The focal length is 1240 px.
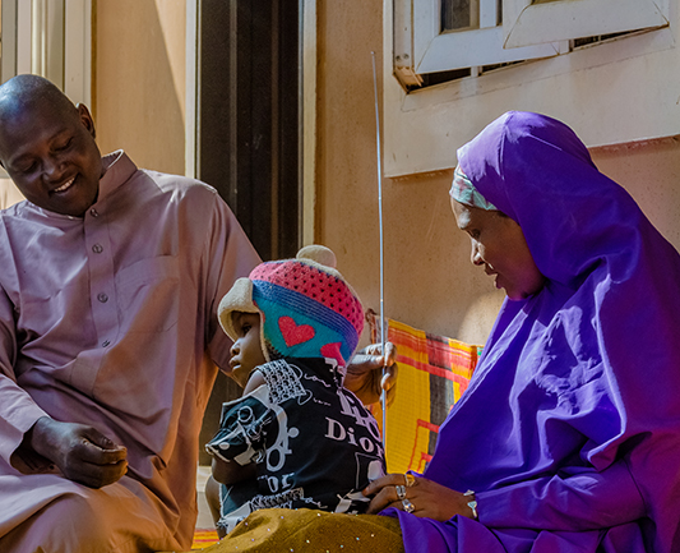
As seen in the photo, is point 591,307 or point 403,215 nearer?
point 591,307

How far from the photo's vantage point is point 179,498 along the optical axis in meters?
3.63

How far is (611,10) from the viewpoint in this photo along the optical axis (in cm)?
319

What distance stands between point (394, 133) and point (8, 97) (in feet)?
5.12

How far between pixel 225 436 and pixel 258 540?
1.22 ft

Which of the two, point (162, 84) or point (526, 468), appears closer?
point (526, 468)

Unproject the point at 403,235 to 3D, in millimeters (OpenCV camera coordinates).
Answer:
(239, -153, 4652)

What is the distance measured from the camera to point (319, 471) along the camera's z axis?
2684mm

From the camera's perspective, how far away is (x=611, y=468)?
8.24ft

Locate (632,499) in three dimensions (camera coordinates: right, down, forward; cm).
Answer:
(59, 45, 249)

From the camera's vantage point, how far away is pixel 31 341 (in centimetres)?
360

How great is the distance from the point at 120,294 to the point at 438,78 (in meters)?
1.51

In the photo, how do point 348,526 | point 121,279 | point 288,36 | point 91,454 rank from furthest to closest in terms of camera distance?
point 288,36 > point 121,279 > point 91,454 > point 348,526

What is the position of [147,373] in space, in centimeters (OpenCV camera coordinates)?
(-56, 28, 356)

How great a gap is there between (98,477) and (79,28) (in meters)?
6.71

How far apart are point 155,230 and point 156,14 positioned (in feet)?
13.5

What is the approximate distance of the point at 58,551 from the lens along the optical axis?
10.2ft

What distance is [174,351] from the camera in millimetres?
3572

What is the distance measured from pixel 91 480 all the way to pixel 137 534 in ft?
0.90

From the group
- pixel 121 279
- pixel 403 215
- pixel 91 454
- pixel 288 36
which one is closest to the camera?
pixel 91 454

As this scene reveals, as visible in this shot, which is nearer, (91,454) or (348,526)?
(348,526)

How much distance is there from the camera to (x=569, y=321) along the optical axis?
2671 millimetres

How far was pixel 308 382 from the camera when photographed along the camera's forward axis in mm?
2777
